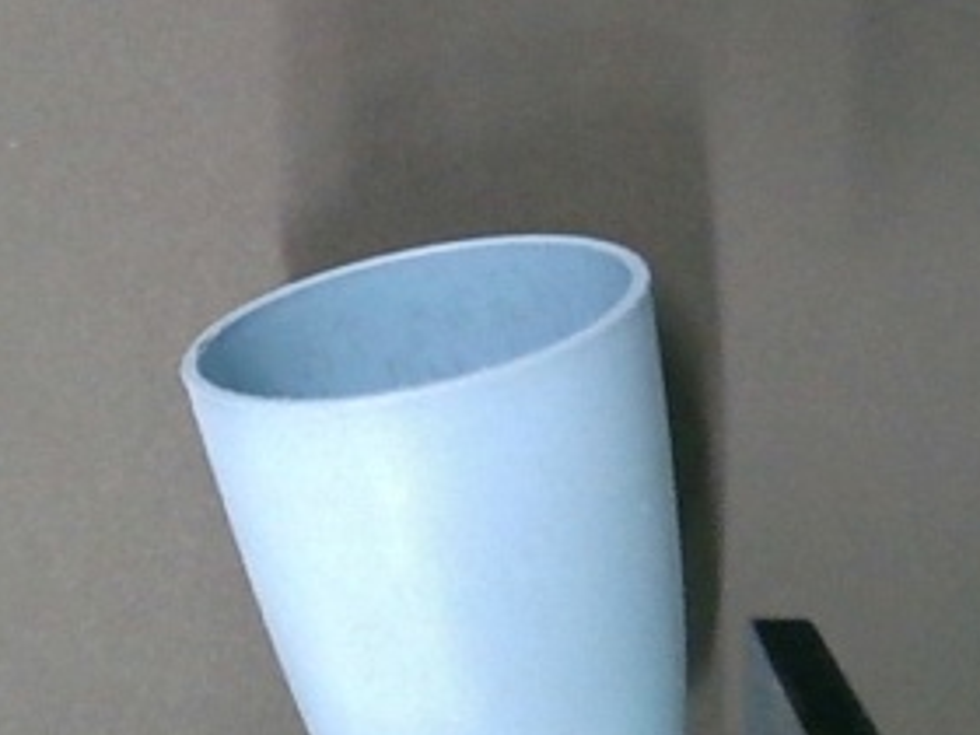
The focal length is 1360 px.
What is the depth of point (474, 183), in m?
0.265
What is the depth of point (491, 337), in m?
0.250
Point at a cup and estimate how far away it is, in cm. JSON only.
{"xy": [428, 421], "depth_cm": 18.9}
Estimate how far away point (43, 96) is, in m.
0.266
